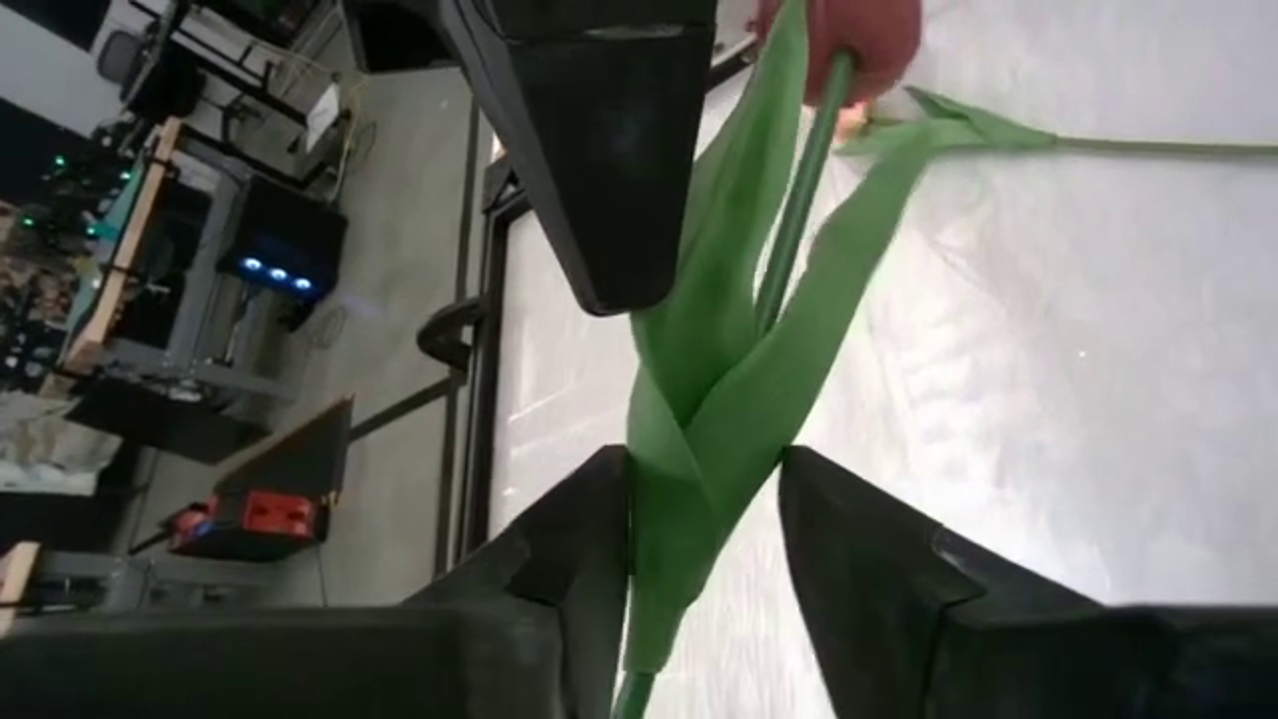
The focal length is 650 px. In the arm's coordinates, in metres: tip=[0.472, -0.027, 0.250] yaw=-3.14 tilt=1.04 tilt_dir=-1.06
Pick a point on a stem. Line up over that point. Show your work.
Stem: at (1111, 146)
Spot straight below the gripper: (705, 478)
Gap right in the image ≈ 0.093 m
Gap up in the image ≈ 0.212 m
Image right, in the arm's axes = (cos(yaw), sin(yaw)) = (cos(-3.14), sin(-3.14)) = (-1.000, -0.002)
Image up, in the arm's axes = (-sin(yaw), cos(yaw)) = (0.002, -1.000)
Move = gap right × image right + gap up × image up = 0.093 × (-1.000, -0.002) + 0.212 × (0.002, -1.000) = (-0.093, -0.212) m
New position = tip + move = (0.472, -0.027) + (-0.093, -0.212) = (0.379, -0.239) m
Length of the move = √((-0.093)² + (-0.212)²) = 0.232 m
Already lined up (within 0.02 m)? 0.232 ≥ 0.02, so no
